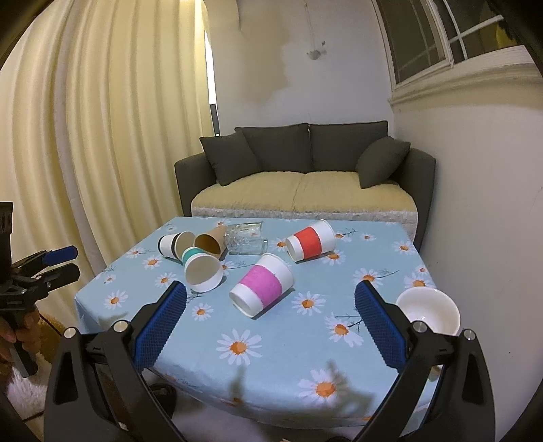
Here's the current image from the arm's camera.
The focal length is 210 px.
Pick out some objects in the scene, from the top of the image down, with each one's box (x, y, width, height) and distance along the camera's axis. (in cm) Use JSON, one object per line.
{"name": "window", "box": [205, 32, 15, 104], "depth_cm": 155.5}
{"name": "dark gray pillow", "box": [310, 121, 78, 50], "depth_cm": 125.1}
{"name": "dark gray pillow", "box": [235, 123, 79, 50], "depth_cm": 134.0}
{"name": "dark gray pillow", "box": [200, 133, 62, 53], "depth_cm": 120.5}
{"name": "dark gray pillow", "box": [356, 136, 54, 52], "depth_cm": 91.4}
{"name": "white paper cup", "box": [285, 220, 51, 42], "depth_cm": 41.8}
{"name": "clear glass mug", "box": [225, 222, 43, 33], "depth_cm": 47.1}
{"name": "brown paper cup", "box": [194, 225, 32, 33], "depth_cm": 47.1}
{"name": "white paper cup", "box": [158, 231, 37, 29], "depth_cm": 43.6}
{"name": "white paper cup", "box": [182, 247, 42, 46], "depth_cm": 36.7}
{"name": "white paper cup", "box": [229, 253, 65, 64], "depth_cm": 30.9}

